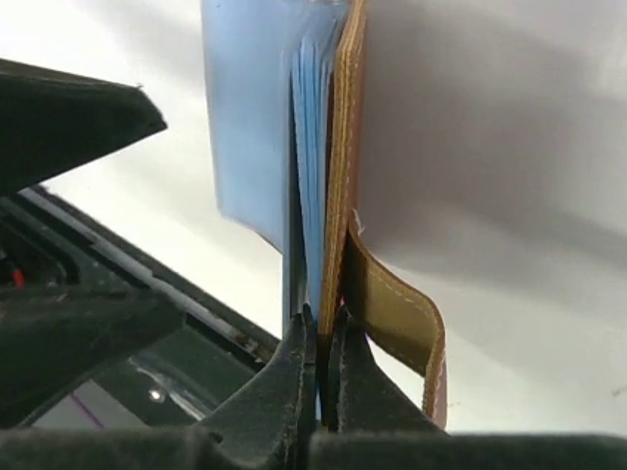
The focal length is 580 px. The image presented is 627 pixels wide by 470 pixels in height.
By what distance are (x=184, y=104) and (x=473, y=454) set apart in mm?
248

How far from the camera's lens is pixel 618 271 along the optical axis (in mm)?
160

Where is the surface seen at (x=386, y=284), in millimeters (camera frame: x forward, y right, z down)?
(116, 15, 10)

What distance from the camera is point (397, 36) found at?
0.589 ft

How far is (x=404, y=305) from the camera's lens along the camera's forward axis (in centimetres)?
11.4

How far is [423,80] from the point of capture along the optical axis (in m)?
0.18

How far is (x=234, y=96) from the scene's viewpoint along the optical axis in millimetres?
219

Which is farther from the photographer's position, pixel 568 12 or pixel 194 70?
pixel 194 70

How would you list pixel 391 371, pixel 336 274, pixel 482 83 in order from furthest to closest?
pixel 391 371 > pixel 482 83 > pixel 336 274

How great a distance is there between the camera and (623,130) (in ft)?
0.48

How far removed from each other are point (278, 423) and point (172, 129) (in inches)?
8.43

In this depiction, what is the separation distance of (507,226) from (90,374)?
125 millimetres

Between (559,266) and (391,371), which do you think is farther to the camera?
(391,371)

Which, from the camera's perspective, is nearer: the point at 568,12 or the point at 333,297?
the point at 333,297

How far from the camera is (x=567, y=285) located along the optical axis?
17.3 cm

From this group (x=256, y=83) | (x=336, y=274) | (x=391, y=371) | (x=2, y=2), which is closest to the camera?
(x=336, y=274)

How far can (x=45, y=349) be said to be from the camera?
123 millimetres

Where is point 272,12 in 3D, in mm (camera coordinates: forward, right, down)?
(192, -13, -73)

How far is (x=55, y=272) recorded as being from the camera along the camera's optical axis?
418 mm

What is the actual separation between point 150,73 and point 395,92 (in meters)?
0.13

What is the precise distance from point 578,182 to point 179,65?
0.560 feet

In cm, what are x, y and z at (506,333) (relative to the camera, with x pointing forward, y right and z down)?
(19.4, 6.6, 3.4)

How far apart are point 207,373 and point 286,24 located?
0.723ft
